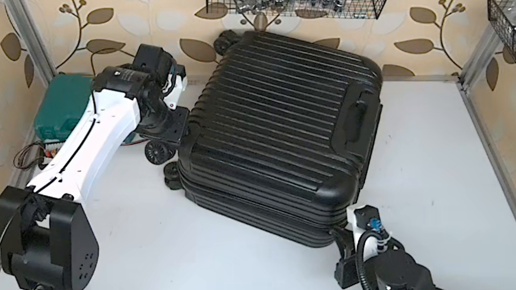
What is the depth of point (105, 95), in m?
0.601
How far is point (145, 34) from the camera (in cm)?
114.5
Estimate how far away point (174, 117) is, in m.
0.797
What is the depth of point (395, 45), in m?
1.187
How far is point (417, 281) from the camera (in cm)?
58.5
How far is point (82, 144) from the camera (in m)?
0.538
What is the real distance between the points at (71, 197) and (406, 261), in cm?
45.3
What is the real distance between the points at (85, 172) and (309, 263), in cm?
54.6
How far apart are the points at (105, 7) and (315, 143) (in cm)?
64.2
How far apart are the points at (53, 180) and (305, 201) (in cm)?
44.5
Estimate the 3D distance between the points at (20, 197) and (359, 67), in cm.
72.7
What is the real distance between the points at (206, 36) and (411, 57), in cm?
57.5
